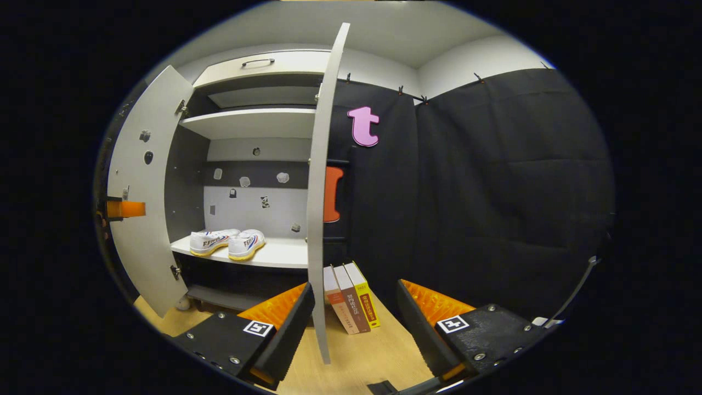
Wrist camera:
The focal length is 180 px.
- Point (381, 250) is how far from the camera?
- 87.1 cm
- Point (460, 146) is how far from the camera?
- 69.3 cm
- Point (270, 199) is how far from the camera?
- 63.7 cm
